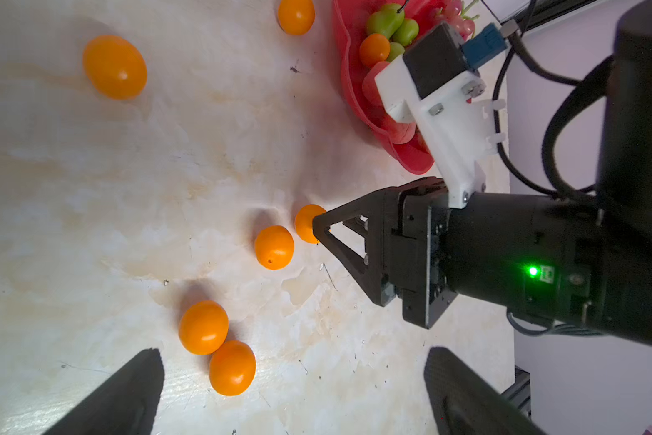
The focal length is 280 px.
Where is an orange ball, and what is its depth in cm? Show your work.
Pixel: (113, 63)
Edge pixels: (92, 83), (138, 51)
Apparent span = √((138 − 92)² + (83 − 51)²) = 56 px
Real span ≈ 3.1 cm
Distance from the camera = focal length × real span / apparent span = 280 × 3.1 / 56 = 15.5 cm
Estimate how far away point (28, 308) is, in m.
0.152
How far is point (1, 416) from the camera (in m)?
0.145
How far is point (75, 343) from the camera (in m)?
0.163
